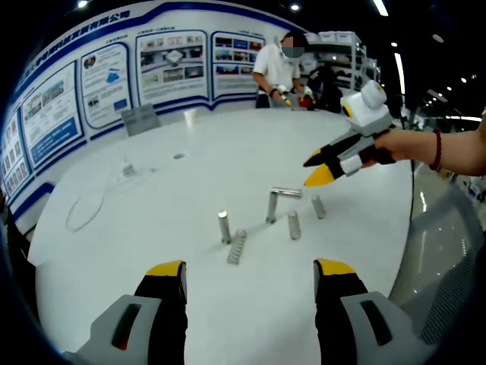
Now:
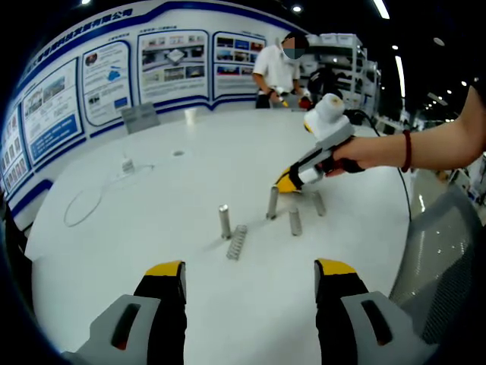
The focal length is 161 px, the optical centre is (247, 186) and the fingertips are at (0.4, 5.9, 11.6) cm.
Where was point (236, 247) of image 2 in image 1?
[236, 252]
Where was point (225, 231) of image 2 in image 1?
[225, 236]
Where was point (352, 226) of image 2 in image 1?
[352, 228]
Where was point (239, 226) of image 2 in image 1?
[239, 231]
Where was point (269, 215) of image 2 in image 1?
[268, 219]
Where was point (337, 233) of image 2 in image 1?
[336, 235]
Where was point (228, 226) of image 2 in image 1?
[227, 231]
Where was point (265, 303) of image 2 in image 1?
[264, 306]
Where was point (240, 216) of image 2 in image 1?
[239, 221]
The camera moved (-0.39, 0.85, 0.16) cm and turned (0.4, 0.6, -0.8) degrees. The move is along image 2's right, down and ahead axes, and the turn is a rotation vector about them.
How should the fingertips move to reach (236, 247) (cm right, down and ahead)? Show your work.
In image 1: (236, 252)
Lens distortion: small
Corrected for the turn = (236, 252) rotated by (-0.4, -0.6, 0.8) degrees = (233, 253)
Parallax in y = 253 - 247 = 6 px, too small to triangulate
Depth by eye: about 21.1 cm
Right of the camera: about -1.5 cm
Down from the camera: about 8.4 cm
Offset = (right, down, depth) - fingertips = (-1.5, 8.4, 21.1) - (0.4, 5.9, 11.6) = (-1.9, 2.5, 9.5) cm
Would closing now pinch that exact spot? no
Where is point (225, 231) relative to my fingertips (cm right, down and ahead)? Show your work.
In image 1: (225, 236)
Lens distortion: small
Corrected for the turn = (225, 236) rotated by (-0.4, -0.6, 0.8) degrees = (223, 237)
Parallax in y = 237 - 231 = 6 px, too small to triangulate
Depth by eye: about 21.3 cm
Right of the camera: about -2.9 cm
Down from the camera: about 6.2 cm
Offset = (right, down, depth) - fingertips = (-2.9, 6.2, 21.3) - (0.4, 5.9, 11.6) = (-3.3, 0.3, 9.7) cm
Would closing now pinch that exact spot? no
